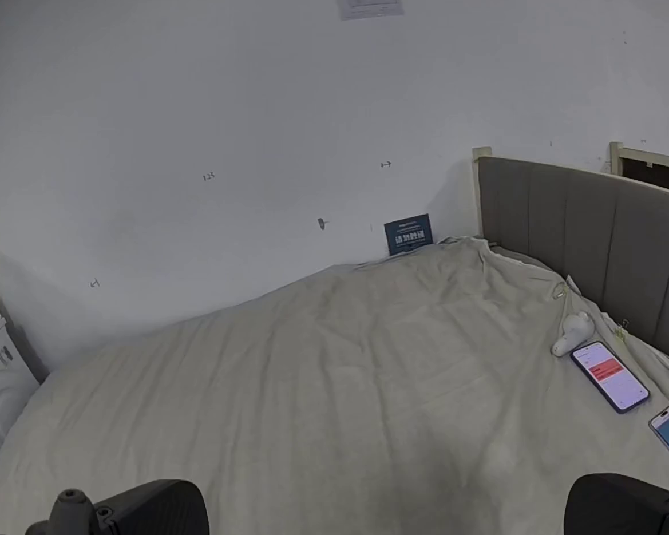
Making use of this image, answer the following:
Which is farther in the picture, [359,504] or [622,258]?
[622,258]

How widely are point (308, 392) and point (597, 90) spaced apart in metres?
1.718

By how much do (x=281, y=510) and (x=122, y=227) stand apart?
1148 mm

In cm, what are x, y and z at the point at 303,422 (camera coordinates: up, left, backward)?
(-27.5, 6.3, -54.0)

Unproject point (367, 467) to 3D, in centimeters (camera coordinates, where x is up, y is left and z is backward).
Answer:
(-29.7, -4.1, -42.1)

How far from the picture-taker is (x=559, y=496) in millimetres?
274

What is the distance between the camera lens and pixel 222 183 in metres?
1.101

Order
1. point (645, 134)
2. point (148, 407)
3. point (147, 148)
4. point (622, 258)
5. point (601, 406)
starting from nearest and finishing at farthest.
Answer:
point (601, 406) → point (622, 258) → point (148, 407) → point (147, 148) → point (645, 134)

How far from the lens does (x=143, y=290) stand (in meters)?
1.188

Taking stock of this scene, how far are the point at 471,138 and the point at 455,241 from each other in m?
0.412

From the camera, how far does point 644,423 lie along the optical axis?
0.976ft

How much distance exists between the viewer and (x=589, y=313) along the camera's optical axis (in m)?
0.519

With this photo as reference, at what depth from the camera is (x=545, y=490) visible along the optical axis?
292mm

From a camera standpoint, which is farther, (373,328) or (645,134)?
(645,134)

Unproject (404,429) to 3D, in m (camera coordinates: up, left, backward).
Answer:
(-0.258, -0.107, -0.466)

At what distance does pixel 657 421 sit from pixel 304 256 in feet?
3.749

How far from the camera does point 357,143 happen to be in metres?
1.102

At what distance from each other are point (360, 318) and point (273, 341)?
0.237 meters

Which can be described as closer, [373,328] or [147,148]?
[373,328]

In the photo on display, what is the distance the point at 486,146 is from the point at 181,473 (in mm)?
1380

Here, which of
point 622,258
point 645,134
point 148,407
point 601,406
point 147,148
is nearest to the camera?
point 601,406

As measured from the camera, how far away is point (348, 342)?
733 mm

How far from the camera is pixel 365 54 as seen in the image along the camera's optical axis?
3.262 ft
